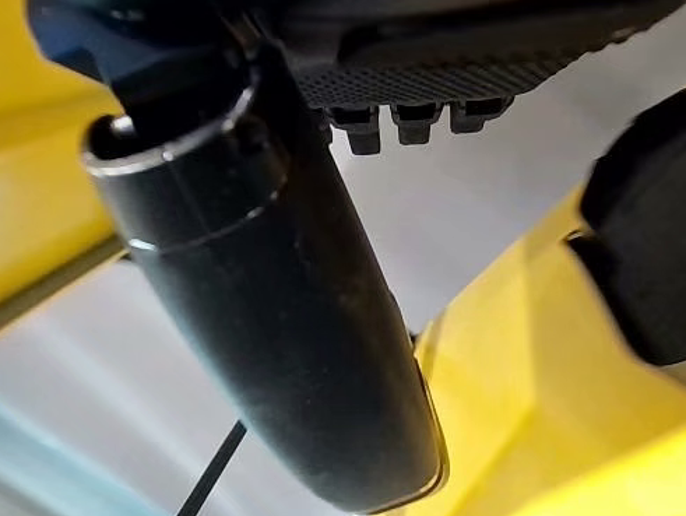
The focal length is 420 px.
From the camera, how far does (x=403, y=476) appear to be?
0.09 meters

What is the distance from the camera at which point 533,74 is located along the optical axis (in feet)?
0.20

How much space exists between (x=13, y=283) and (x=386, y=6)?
11.93 inches

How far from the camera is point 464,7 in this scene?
0.05m

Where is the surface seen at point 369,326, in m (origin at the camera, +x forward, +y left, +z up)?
(0.068, -0.004, -0.011)

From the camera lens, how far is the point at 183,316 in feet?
0.20

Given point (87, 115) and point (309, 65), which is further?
point (87, 115)

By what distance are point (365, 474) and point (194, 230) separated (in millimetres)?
60

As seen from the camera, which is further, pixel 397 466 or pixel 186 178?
pixel 397 466

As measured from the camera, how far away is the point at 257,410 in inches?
2.78

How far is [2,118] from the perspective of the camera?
7.88 inches

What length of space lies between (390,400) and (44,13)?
0.07 m

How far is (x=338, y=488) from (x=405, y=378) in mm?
28

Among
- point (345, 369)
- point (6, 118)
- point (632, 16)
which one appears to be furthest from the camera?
point (6, 118)

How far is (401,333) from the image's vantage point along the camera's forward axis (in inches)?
2.99

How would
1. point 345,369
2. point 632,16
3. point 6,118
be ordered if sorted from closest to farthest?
1. point 632,16
2. point 345,369
3. point 6,118

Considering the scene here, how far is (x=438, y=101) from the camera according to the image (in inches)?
2.85

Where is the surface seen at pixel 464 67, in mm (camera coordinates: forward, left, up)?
(59, -18, 27)

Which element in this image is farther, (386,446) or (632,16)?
(386,446)

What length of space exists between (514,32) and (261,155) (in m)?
0.04

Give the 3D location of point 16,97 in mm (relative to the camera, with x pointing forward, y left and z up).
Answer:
(202, 147, 73)

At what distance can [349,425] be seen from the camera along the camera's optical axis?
2.93 inches

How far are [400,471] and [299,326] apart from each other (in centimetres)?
4.6
